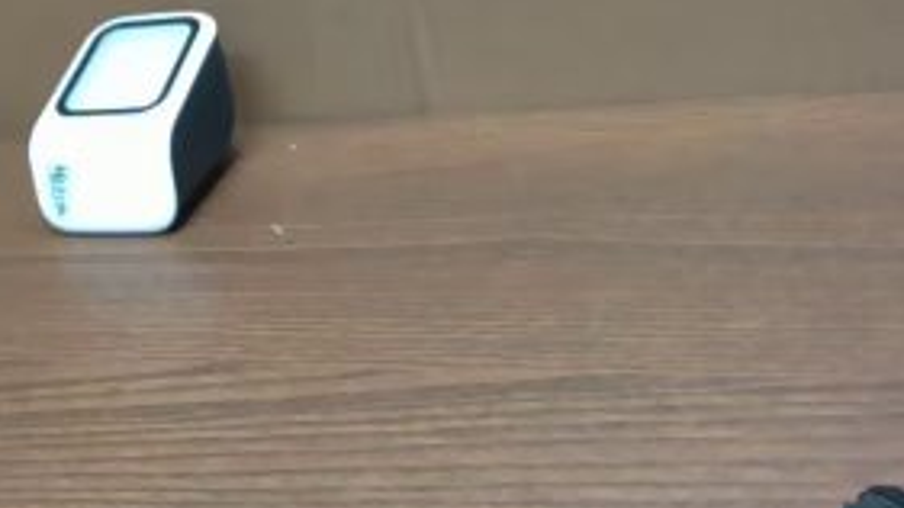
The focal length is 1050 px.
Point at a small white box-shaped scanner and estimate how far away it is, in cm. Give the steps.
Pixel: (130, 146)
Endpoints: (36, 123), (233, 123)
Apparent size = 233 - 36 = 197 px
True size ≈ 11.3 cm
Distance from the camera = focal length × true size / apparent size = 1050 × 11.3 / 197 = 60.2 cm
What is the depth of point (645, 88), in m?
0.62
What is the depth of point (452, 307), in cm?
46.2
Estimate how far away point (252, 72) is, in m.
0.69
